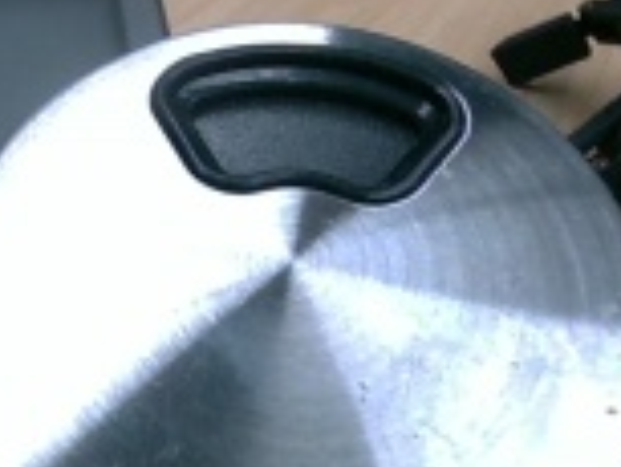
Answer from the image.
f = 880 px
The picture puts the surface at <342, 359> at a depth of 73 mm.
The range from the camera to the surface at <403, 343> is 75 mm.
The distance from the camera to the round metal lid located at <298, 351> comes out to 73 mm.
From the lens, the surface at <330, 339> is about 74 mm away.
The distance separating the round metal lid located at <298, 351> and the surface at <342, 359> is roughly 4 mm.
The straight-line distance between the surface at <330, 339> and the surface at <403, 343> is 6 mm.
